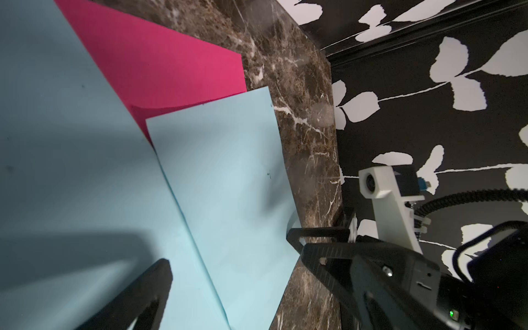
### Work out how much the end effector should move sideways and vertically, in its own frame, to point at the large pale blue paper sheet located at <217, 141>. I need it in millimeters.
32 mm left, 36 mm up.

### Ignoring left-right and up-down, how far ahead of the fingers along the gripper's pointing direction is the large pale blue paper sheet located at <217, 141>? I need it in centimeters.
7.1 cm.

